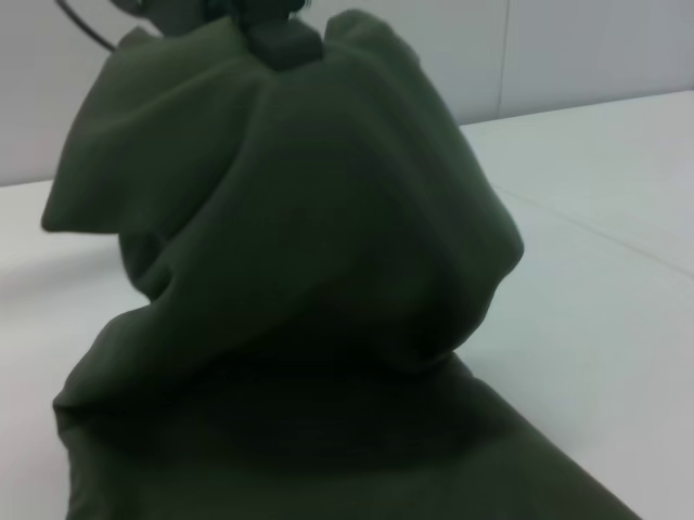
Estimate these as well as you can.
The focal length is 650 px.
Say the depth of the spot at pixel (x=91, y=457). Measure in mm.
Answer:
about 324 mm
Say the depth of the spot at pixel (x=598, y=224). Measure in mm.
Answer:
about 612 mm
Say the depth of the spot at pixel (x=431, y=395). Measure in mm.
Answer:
about 362 mm
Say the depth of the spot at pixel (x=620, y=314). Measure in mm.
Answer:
about 458 mm
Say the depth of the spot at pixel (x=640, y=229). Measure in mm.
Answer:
about 599 mm
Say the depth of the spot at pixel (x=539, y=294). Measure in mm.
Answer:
about 489 mm
